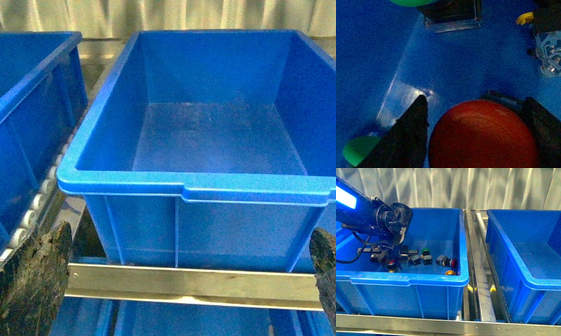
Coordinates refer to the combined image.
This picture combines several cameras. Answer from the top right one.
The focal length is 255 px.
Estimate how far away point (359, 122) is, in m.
0.171
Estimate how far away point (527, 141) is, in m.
0.080
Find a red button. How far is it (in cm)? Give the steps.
Location: (483, 151)
Edges: (429, 147), (536, 147)
Span in the image = 536 - 429 = 107 px
True span: about 3.5 cm
Depth = focal length * true span / span in the image = 255 * 3.5 / 107 = 8.3 cm
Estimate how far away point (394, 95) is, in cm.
18.2
